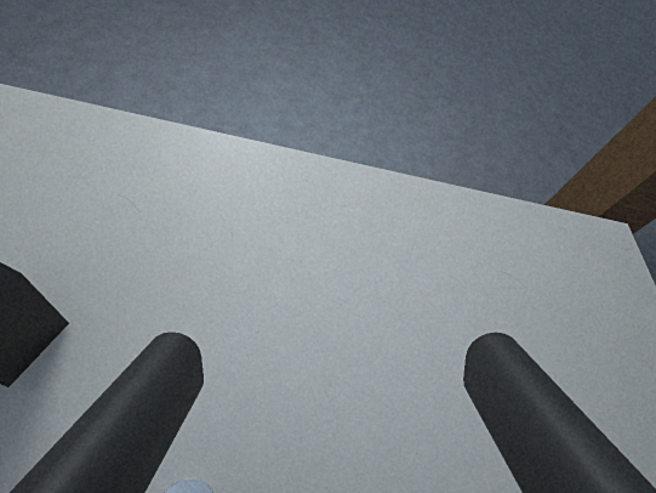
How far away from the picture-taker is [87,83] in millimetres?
1425

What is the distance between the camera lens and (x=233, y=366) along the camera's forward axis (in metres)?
0.182

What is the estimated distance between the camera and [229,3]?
195.8 centimetres

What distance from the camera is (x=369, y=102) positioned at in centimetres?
171.0

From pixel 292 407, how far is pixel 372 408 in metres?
0.039

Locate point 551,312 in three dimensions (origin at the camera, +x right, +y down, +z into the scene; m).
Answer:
(0.142, 0.042, 0.237)

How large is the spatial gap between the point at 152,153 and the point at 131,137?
2.0 cm

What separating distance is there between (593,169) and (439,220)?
1.282m

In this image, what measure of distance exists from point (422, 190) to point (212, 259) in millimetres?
158

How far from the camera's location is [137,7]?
176.9cm

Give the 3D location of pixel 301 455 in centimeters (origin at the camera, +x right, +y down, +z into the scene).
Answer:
(-1.2, 9.3, 16.6)

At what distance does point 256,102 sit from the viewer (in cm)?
155.5

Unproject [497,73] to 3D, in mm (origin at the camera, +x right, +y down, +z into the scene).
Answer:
(945, -963, 2106)

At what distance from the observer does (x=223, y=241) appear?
220 millimetres

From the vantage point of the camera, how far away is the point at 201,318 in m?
0.192

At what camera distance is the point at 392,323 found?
21.1 cm

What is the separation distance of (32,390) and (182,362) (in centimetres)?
12.5
